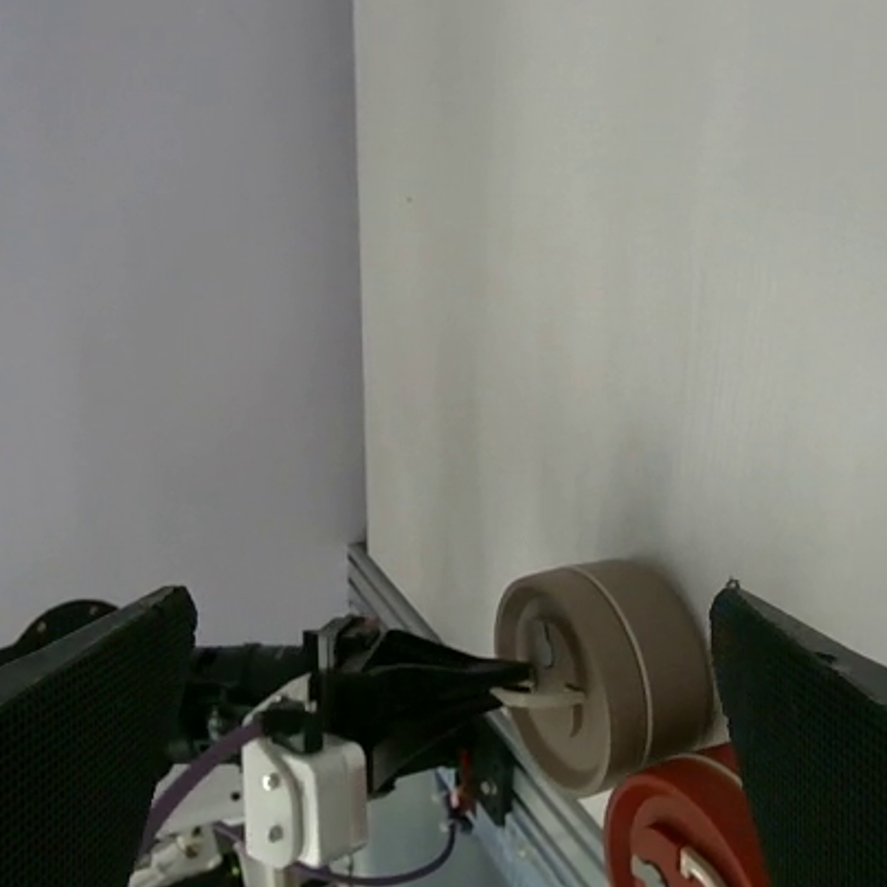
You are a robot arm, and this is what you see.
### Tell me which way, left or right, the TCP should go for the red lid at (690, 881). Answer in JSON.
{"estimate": "right"}

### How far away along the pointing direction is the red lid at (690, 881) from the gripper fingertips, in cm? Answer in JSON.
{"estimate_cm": 2.0}

